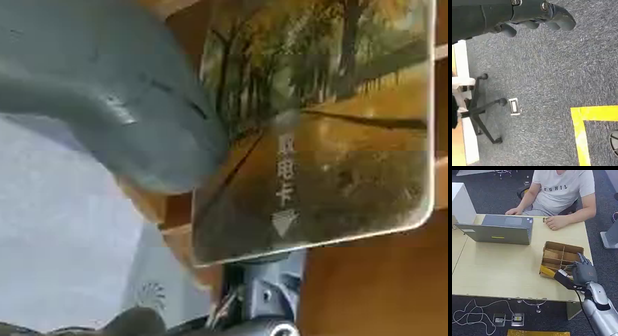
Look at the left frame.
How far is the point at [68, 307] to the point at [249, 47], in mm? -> approximately 3164 mm
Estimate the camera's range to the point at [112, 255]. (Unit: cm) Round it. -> approximately 253 cm
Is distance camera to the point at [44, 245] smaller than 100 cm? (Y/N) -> N
